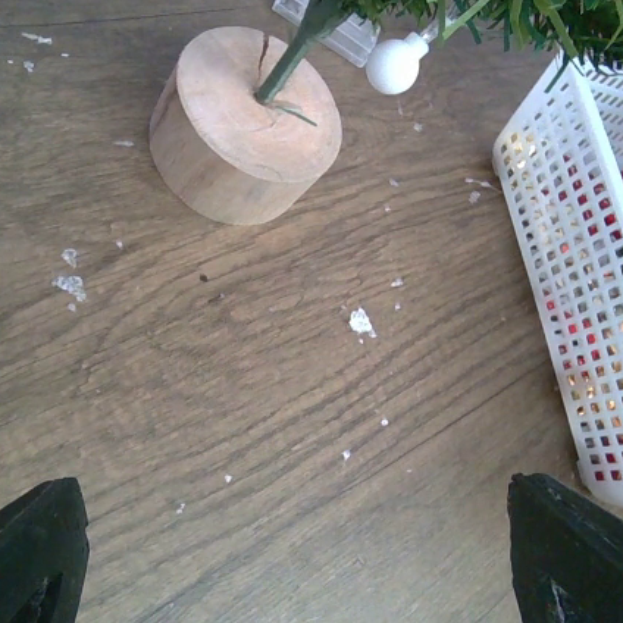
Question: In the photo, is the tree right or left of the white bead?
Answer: Right

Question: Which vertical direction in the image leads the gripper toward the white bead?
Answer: Up

